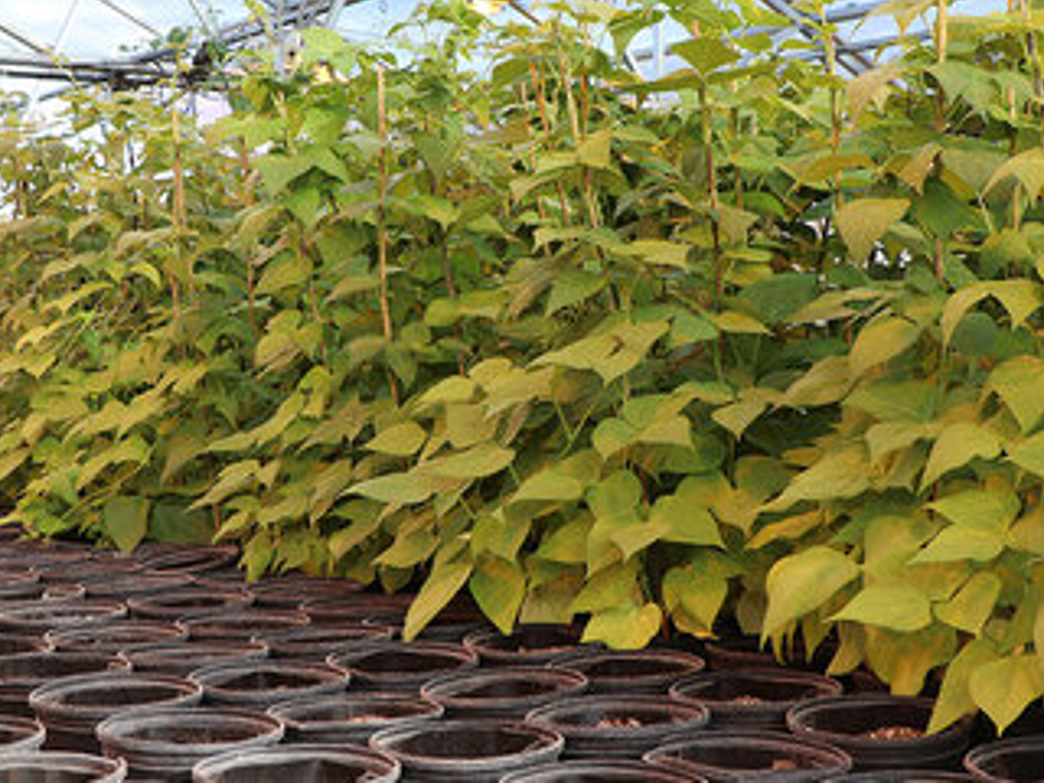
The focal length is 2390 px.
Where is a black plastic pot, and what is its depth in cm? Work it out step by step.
Location: (618, 722)
Edges: (530, 722), (709, 719)
Apparent size = sqrt((709 - 530)^2 + (722 - 719)^2) = 179 px
Real size ≈ 16.2 cm
Distance = focal length * real size / apparent size = 2390 * 16.2 / 179 = 216.3 cm
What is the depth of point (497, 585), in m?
2.53
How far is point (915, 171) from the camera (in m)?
2.12
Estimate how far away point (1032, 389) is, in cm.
205.7
